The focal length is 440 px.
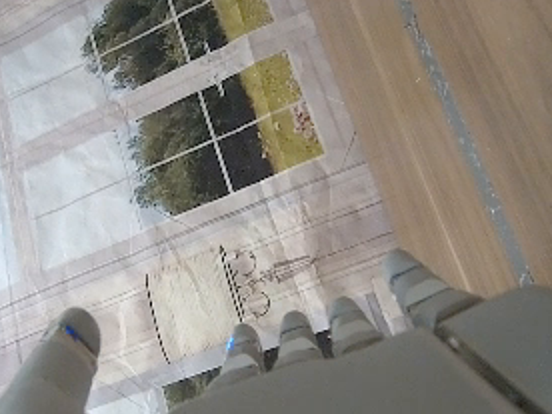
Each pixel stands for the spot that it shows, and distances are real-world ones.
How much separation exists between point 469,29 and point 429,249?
0.229 m

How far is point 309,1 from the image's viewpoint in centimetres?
63.1

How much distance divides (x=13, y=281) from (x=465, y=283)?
0.566 metres

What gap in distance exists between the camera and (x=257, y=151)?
607mm

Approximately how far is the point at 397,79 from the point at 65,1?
1.880 feet

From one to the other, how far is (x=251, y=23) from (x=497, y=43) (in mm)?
460

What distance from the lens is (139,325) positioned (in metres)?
0.553

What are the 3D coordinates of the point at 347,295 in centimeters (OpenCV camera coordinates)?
(8.0, 9.9, 55.2)

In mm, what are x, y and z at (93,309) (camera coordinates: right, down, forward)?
(-250, 127, 562)

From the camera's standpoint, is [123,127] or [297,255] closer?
[297,255]

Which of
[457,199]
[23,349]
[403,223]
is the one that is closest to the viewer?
[457,199]

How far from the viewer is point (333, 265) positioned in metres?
0.562

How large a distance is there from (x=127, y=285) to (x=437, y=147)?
40.0 cm

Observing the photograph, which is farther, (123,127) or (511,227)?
(123,127)

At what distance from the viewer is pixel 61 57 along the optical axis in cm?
67.7

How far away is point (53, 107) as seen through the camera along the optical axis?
0.655m

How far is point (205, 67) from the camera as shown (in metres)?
0.647

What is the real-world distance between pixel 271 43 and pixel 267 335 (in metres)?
0.363

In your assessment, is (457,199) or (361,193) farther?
(361,193)

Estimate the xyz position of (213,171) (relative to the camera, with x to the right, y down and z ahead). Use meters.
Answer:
(-0.089, -0.044, 0.606)

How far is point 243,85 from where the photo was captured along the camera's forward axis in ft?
2.080

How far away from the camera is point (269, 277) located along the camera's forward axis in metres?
0.563

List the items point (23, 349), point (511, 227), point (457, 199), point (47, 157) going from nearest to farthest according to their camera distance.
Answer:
point (511, 227) → point (457, 199) → point (23, 349) → point (47, 157)
